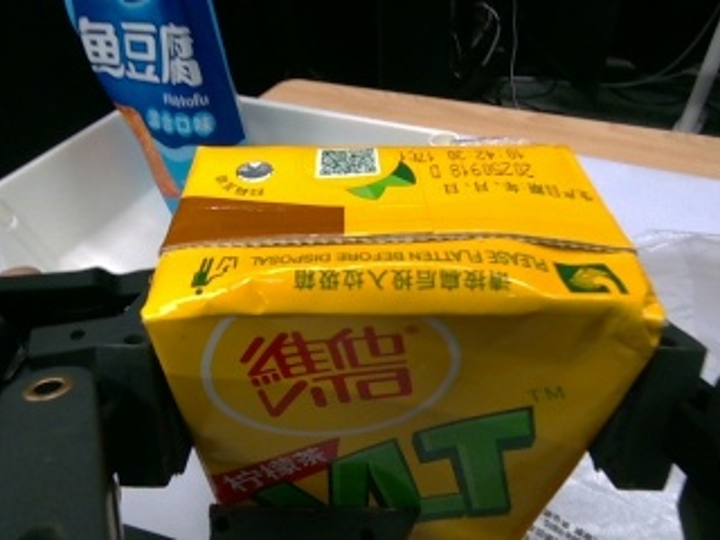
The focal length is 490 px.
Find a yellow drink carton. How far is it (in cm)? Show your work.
Pixel: (401, 311)
Edge pixels: (154, 343), (655, 343)
Size in pixels = 655 - 154 = 501 px
Physical size ≈ 6.5 cm
Depth = focal length * physical size / size in pixels = 490 * 6.5 / 501 = 6.4 cm
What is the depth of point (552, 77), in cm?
174.1
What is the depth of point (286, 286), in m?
0.06
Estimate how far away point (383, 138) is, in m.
0.33
